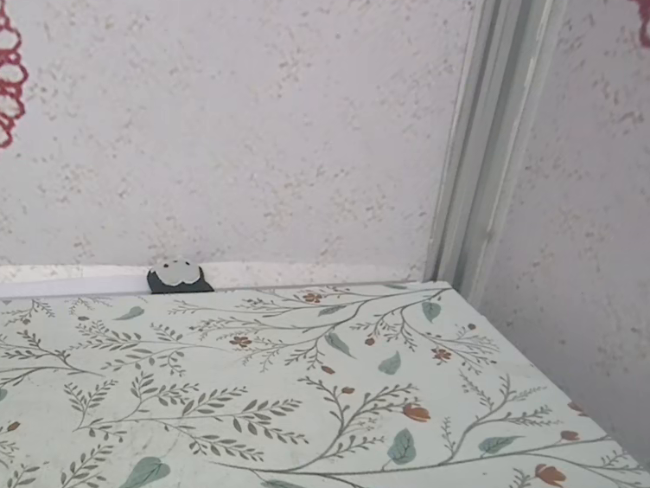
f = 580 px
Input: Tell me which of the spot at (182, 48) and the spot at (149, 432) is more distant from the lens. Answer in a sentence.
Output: When the spot at (182, 48) and the spot at (149, 432) are compared by camera distance, the farther is the spot at (182, 48).
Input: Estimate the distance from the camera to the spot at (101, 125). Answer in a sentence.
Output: The spot at (101, 125) appears at a camera distance of 478 mm.
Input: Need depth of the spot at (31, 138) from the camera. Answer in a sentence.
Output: The spot at (31, 138) has a depth from the camera of 459 mm.
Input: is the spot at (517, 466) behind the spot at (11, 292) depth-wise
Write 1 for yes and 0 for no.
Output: 0
